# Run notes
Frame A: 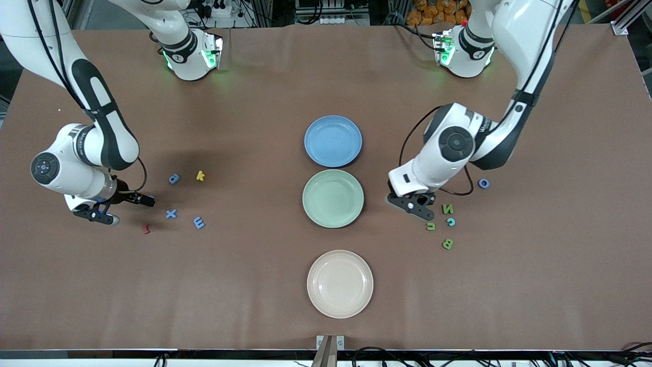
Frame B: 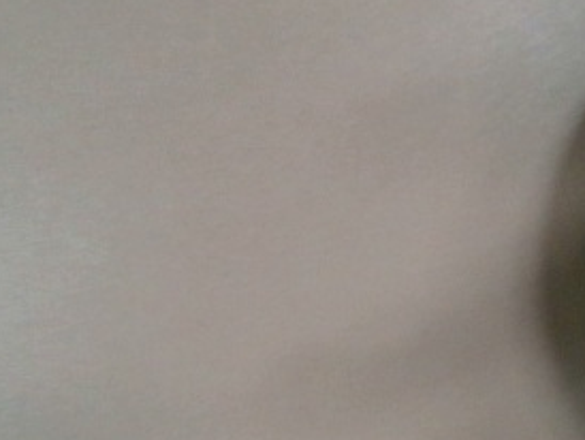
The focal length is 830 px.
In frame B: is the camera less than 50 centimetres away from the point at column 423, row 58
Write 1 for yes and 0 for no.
1
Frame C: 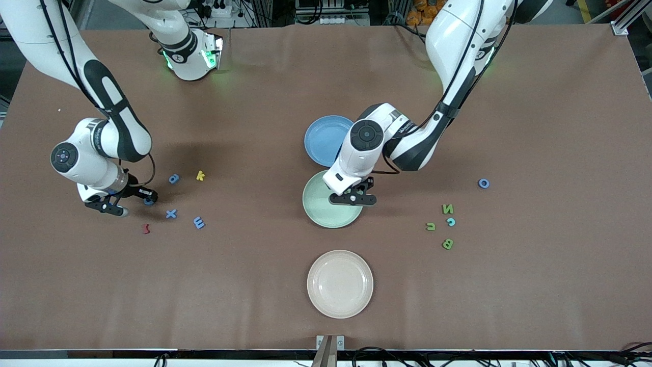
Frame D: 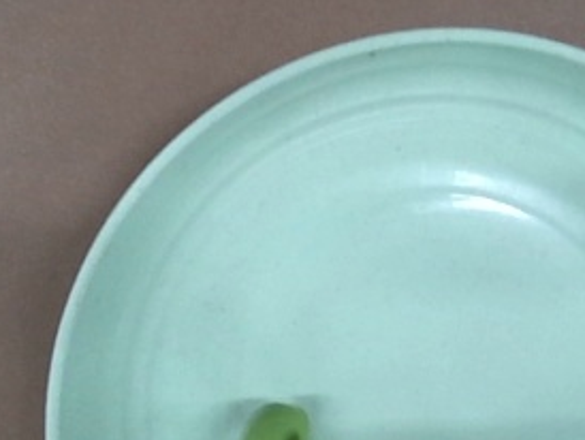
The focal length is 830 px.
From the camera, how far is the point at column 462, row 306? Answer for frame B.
27.0 centimetres.
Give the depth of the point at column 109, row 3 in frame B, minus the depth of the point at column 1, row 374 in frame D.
4.3 centimetres.
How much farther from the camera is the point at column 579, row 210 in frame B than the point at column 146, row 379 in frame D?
5.4 centimetres.
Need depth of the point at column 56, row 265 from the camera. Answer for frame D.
22.3 centimetres.
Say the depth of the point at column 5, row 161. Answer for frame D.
22.2 centimetres.
